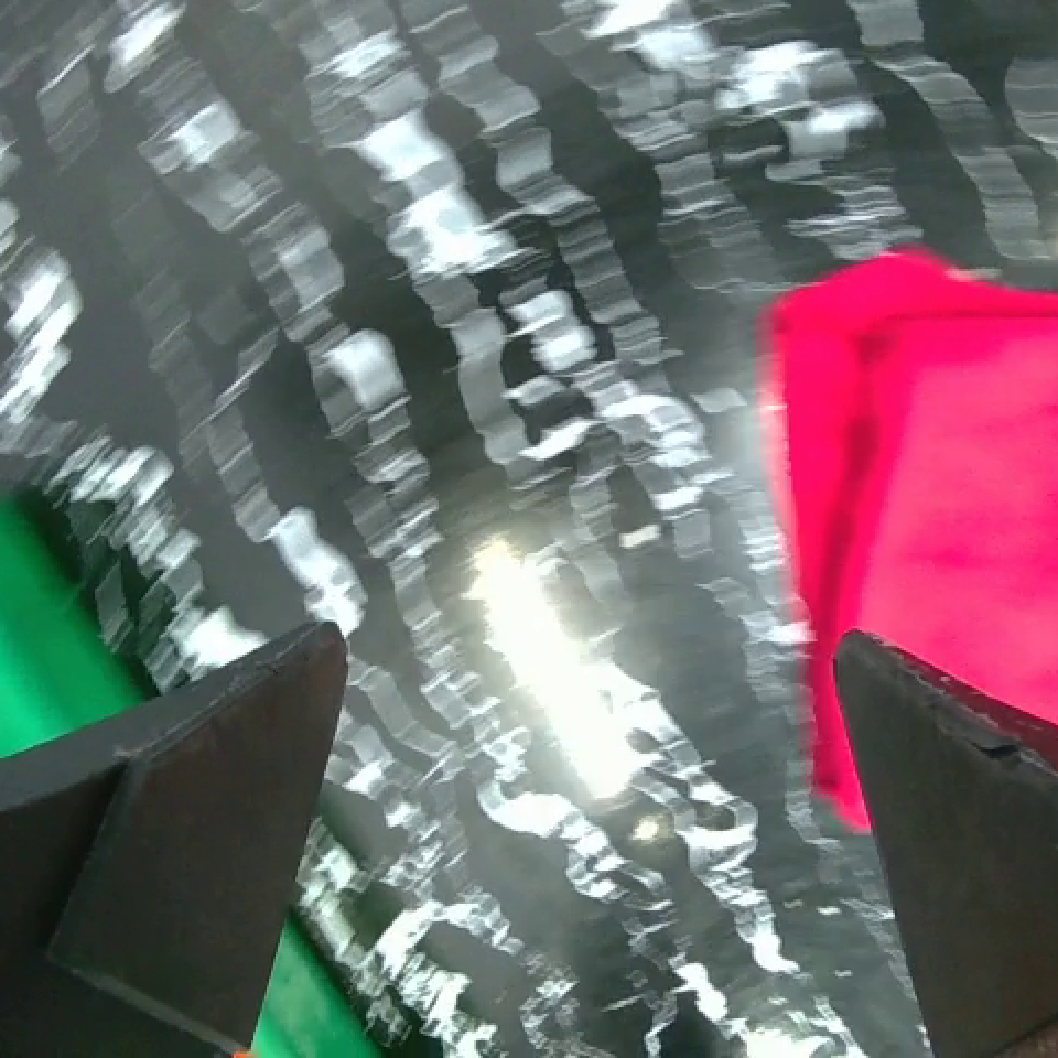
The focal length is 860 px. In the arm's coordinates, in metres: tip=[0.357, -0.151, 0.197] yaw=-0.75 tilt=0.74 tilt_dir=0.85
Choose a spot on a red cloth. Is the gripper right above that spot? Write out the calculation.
Red cloth: at (1045, 486)
Where the gripper would land: (605, 526)
Offset right in the image ≈ 0.152 m
Offset up in the image ≈ 0.020 m
Image right, in the arm's axes = (cos(yaw), sin(yaw)) = (cos(-0.75), sin(-0.75)) = (0.732, -0.682)
Image up, in the arm's axes = (-sin(yaw), cos(yaw)) = (0.682, 0.732)
Move = offset right × image right + offset up × image up = 0.152 × (0.732, -0.682) + 0.020 × (0.682, 0.732) = (0.125, -0.089) m
Goal = tip + move = (0.357, -0.151) + (0.125, -0.089) = (0.482, -0.240) m
Distance to move = √(0.125² + (-0.089)²) = 0.153 m
Lined up (within 0.02 m)? 0.153 ≥ 0.02, so no
